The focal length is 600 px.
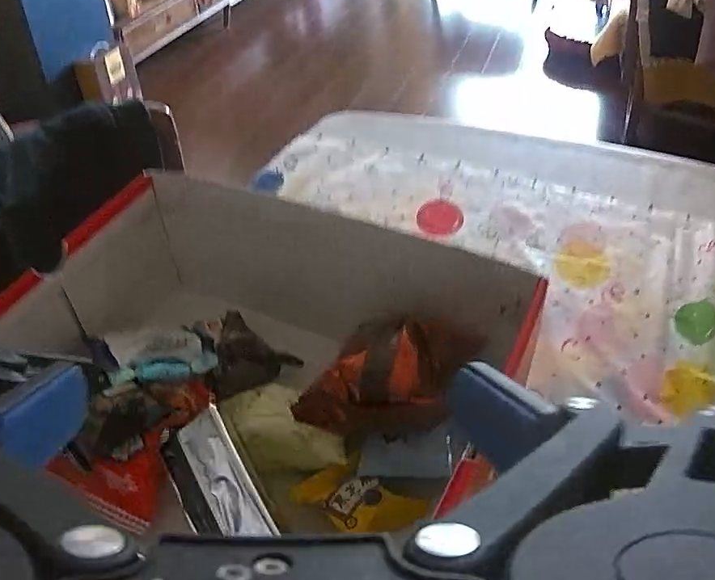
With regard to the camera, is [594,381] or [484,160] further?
[484,160]

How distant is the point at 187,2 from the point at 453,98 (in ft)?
4.342

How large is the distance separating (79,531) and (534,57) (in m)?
2.774

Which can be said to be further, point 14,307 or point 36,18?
point 36,18

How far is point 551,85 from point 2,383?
2.479 meters

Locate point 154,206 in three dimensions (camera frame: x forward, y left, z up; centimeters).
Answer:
(40.9, 14.4, 5.9)

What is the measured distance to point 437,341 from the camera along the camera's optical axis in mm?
355

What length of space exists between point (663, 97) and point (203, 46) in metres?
2.196

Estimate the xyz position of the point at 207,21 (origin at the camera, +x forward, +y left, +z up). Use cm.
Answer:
(294.0, 78.3, 144.2)

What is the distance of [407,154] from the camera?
58.2 cm

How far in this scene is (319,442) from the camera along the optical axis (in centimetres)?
31.9

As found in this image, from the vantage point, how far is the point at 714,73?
1.514m

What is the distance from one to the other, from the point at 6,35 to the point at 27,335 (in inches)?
79.93

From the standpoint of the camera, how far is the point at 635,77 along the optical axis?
69.22 inches

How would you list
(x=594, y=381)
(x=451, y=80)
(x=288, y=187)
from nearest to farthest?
(x=594, y=381) < (x=288, y=187) < (x=451, y=80)

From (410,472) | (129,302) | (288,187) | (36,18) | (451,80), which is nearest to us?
(410,472)

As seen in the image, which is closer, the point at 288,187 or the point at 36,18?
the point at 288,187

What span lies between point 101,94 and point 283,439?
207.5 centimetres

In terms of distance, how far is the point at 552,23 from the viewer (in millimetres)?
2421

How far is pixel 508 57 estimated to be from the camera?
250.0 cm

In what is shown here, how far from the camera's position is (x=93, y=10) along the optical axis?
1.970 metres

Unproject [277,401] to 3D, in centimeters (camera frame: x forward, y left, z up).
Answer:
(33.3, 4.4, -6.3)

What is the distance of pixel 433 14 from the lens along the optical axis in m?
2.943
